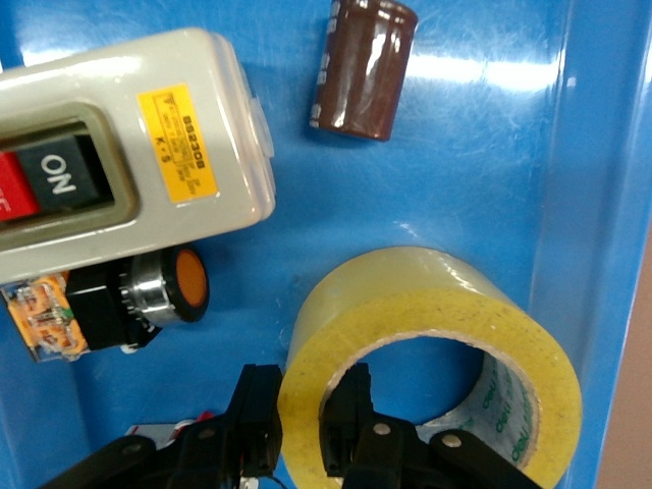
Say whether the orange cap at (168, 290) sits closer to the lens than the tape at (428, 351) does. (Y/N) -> Y
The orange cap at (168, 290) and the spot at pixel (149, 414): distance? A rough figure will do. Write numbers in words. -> nine centimetres
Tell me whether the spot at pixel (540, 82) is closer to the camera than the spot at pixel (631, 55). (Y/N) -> N
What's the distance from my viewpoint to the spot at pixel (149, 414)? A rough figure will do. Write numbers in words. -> nineteen centimetres
